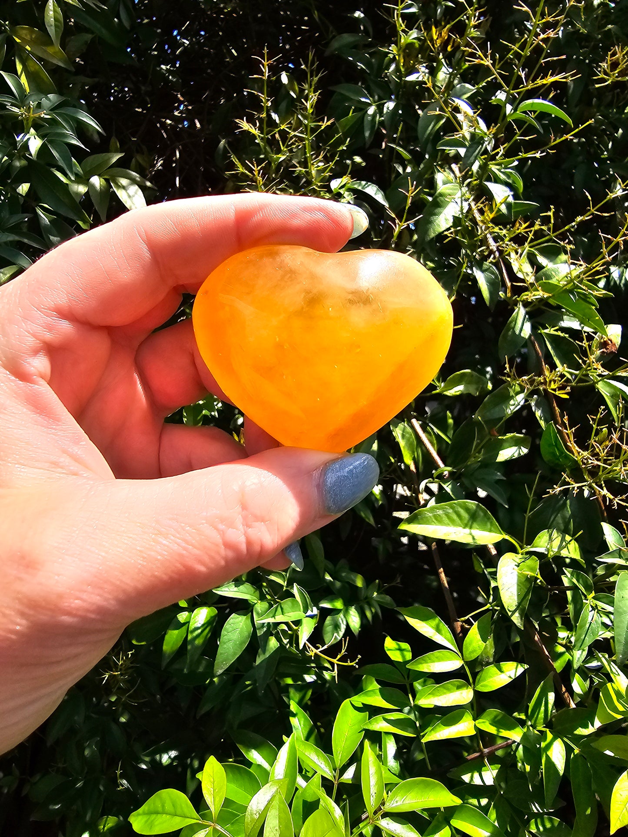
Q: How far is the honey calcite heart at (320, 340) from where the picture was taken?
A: 216 mm
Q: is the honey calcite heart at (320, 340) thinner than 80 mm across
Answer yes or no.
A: yes
